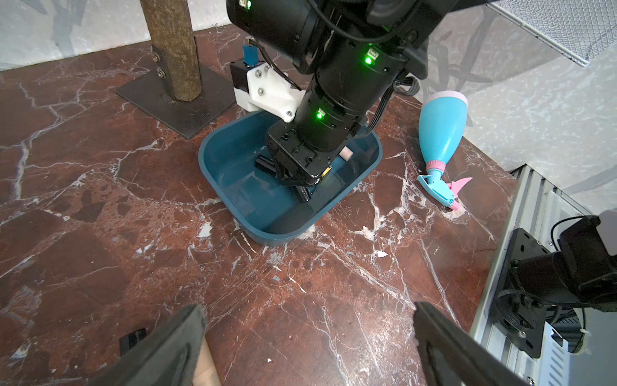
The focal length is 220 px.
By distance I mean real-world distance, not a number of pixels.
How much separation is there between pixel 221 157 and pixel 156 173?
0.091 m

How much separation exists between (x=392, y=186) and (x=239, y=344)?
32.1 cm

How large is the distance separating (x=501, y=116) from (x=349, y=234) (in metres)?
0.499

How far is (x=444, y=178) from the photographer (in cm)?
43.5

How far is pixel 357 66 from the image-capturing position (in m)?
0.150

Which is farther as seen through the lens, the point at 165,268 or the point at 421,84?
the point at 421,84

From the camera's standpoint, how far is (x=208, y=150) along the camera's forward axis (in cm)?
26.7

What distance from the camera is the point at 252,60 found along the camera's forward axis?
8.95 inches

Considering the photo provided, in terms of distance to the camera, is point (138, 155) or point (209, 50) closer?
point (138, 155)

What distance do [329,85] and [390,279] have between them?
0.258 metres

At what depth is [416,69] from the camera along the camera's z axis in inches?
5.89

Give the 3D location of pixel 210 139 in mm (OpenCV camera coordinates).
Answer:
(-119, -59, 264)

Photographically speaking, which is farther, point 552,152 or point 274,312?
point 552,152

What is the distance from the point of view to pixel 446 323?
7.7 cm

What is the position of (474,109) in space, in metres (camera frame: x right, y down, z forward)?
(0.422, -0.193, 0.543)

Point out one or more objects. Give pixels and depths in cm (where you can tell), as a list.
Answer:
- teal storage box [234,157]: 32.2 cm
- beige lipstick [203,364]
- blue spray bottle [442,130]: 40.9 cm

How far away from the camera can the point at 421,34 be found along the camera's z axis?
0.123 metres

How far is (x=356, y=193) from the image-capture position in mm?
363
